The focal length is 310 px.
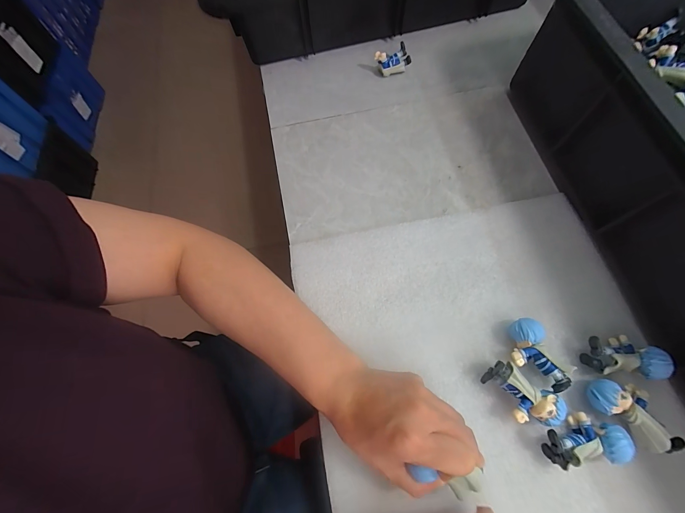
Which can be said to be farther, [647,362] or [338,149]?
[338,149]

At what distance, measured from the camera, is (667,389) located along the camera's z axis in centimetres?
27.0

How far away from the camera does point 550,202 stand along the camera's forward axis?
0.343m

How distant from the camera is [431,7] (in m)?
0.421

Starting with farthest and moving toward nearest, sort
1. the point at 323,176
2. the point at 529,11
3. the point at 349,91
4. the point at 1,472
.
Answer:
the point at 529,11 > the point at 349,91 > the point at 323,176 > the point at 1,472

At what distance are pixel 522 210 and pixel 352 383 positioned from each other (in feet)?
0.866

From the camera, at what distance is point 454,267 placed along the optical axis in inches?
12.48

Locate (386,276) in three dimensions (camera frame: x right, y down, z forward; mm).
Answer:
(46, 21, 316)

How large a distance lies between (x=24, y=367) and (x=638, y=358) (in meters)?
0.427

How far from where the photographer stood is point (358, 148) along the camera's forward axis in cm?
38.0

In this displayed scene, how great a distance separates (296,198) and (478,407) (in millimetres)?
282

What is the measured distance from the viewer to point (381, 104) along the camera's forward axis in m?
0.405

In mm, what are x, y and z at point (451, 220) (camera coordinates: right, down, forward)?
(120, -40, 336)

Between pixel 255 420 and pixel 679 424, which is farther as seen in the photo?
pixel 255 420

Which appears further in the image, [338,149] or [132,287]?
[338,149]

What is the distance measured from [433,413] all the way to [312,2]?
451 millimetres

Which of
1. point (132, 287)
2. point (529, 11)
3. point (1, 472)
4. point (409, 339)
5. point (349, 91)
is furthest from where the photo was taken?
point (529, 11)

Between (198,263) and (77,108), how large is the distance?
170.0 cm

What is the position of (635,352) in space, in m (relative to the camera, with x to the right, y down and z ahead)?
(0.258, 0.084, 0.269)

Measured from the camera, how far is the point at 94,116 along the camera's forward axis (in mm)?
1453

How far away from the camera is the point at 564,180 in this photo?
0.343 meters

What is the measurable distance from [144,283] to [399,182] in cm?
27.7

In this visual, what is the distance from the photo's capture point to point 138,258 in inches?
9.48
